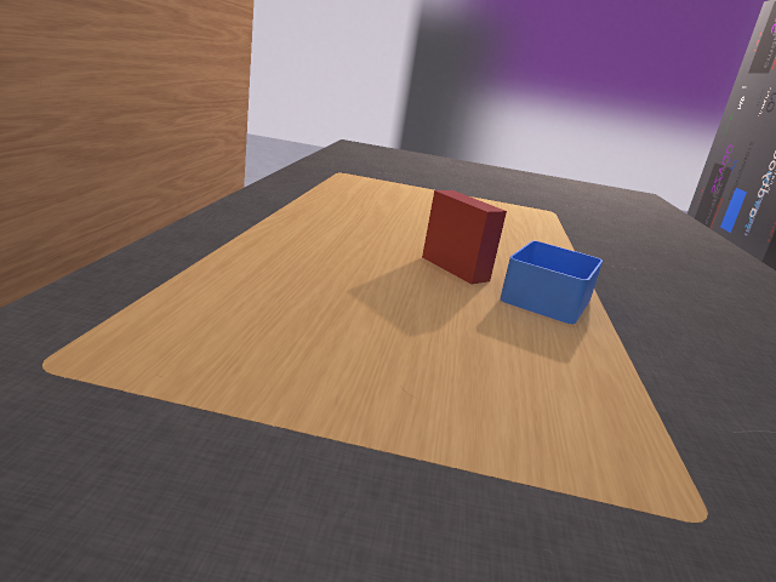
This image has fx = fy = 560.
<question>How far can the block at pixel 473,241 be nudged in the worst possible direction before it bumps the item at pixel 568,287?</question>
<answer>21 mm</answer>
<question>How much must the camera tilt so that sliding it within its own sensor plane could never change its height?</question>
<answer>68°</answer>
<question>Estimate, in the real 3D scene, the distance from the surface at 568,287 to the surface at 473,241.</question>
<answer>97 mm</answer>
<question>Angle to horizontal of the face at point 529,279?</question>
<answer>90°</answer>
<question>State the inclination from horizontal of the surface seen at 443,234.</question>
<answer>90°</answer>
